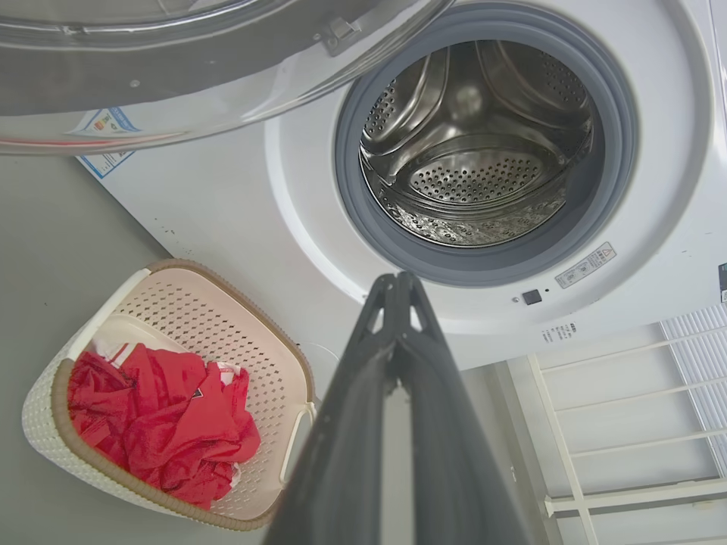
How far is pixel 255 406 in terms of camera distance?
1.944ft

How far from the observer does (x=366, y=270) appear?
0.547 metres

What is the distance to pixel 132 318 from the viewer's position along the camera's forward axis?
1.727 feet

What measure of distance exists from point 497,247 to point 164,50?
1.425ft

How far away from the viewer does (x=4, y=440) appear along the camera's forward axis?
1.325 feet

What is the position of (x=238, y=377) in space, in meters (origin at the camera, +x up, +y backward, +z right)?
(-0.161, -0.599, -0.191)

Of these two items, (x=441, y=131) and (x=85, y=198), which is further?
(x=441, y=131)

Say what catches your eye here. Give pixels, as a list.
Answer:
- white rack [679,424]

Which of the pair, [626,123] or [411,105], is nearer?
[626,123]

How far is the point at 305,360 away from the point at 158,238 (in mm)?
285

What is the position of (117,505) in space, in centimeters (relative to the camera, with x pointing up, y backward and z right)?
(-27.5, -46.3, -29.0)

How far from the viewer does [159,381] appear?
0.496 metres

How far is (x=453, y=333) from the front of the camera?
563 mm

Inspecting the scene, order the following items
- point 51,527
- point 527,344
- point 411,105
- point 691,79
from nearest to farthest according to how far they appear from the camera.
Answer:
point 691,79 < point 51,527 < point 527,344 < point 411,105

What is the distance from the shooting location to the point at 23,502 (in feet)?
1.303

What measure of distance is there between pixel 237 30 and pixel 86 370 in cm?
40.7

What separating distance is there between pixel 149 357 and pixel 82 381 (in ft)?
0.251

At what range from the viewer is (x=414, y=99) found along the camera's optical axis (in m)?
0.736
